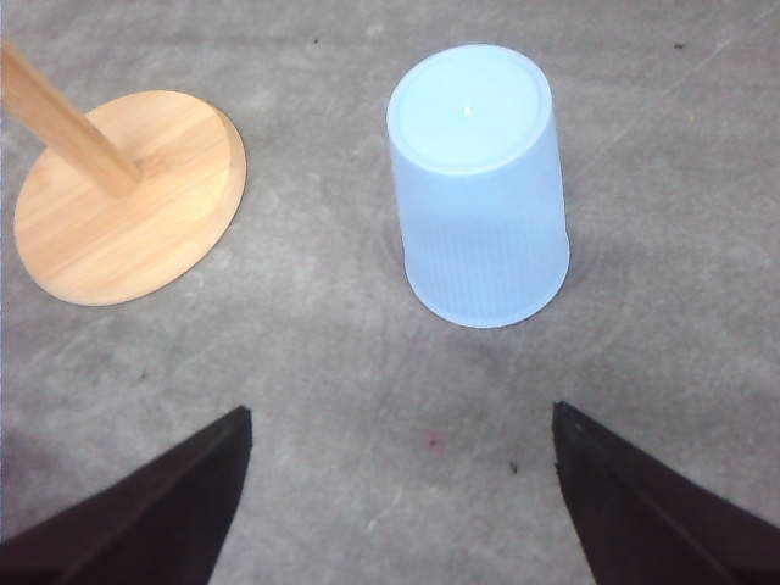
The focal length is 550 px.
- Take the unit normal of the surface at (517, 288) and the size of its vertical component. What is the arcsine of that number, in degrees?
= 6
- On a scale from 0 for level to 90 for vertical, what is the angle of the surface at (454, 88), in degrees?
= 1
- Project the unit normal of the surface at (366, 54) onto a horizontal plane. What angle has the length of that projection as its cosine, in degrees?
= 90
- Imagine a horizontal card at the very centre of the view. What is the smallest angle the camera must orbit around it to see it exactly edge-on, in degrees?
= 63
